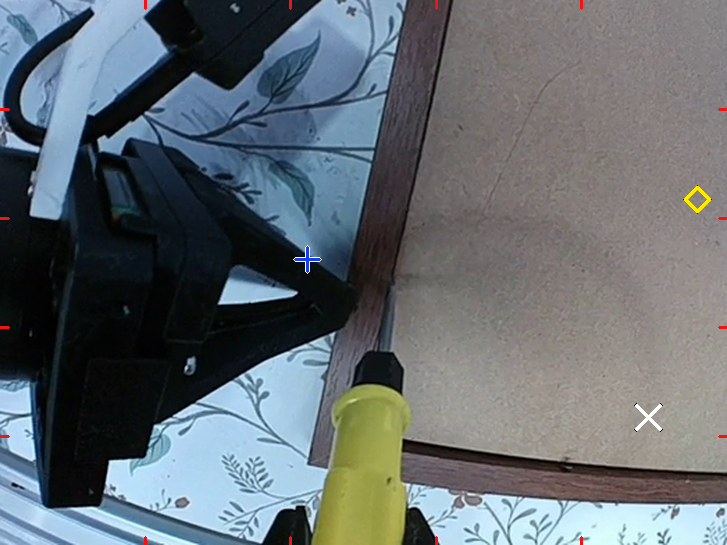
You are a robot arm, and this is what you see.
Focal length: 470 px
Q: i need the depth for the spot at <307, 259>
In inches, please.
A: 5.4 inches
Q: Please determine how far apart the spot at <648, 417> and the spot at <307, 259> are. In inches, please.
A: 6.7 inches
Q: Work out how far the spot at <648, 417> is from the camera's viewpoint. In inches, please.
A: 7.3 inches
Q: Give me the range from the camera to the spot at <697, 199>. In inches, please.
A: 6.6 inches
